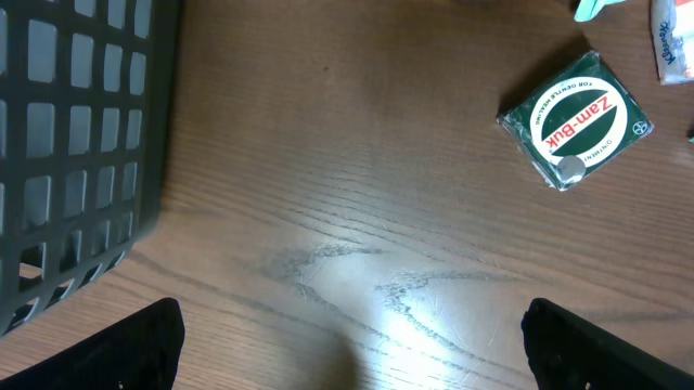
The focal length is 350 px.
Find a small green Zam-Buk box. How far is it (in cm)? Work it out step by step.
Pixel: (579, 120)
Opposite edges: (547, 83), (605, 163)
Size in the image = √((605 − 547)² + (163 − 83)²) = 99 px
Real size ≈ 6.1 cm
Distance from the camera = focal length × real size ÷ size in the image = 350 × 6.1 ÷ 99 = 21.6 cm
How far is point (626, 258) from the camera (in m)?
0.246
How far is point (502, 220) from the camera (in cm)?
25.7
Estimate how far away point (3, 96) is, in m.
0.145
